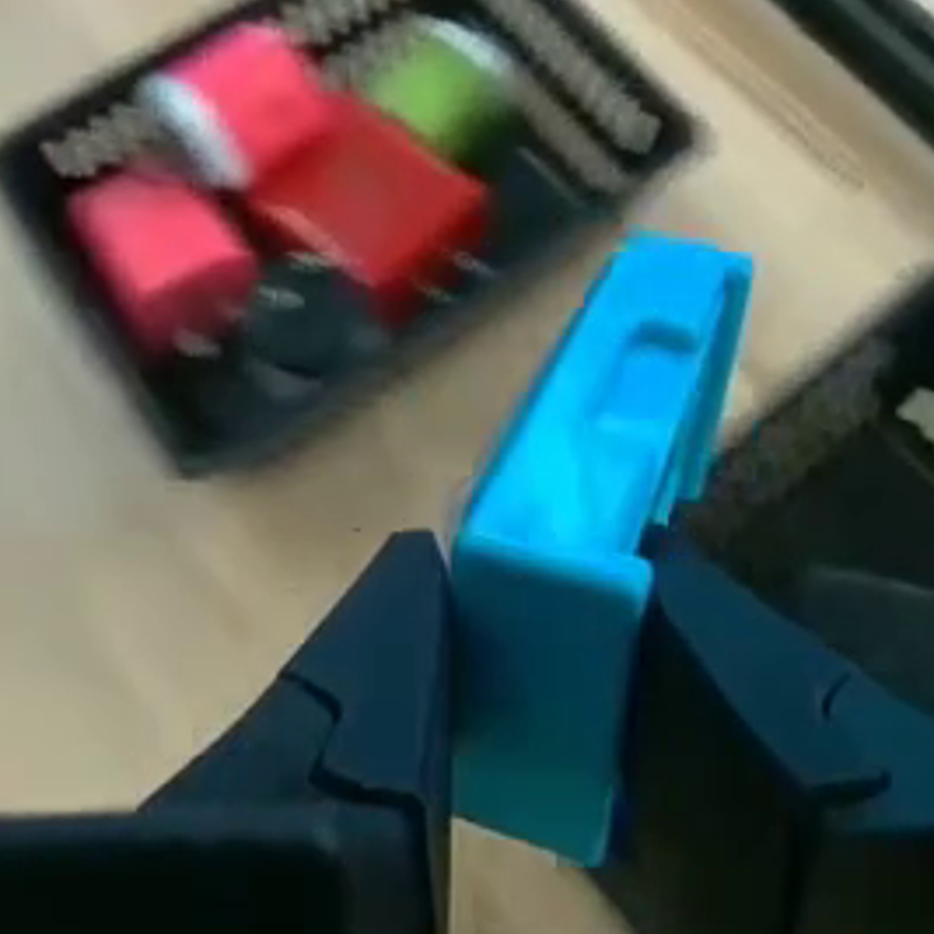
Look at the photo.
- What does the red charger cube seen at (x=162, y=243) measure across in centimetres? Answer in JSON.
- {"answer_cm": 3.6}
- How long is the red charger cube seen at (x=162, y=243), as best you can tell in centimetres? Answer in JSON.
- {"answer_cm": 5.1}
